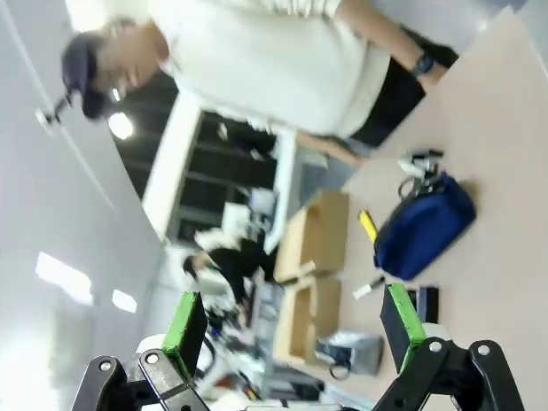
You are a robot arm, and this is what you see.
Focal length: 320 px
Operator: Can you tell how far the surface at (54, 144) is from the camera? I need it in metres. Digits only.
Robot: 2.04
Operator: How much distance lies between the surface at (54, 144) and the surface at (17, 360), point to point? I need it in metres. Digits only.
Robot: 1.66
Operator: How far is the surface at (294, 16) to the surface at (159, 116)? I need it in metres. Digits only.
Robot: 5.76
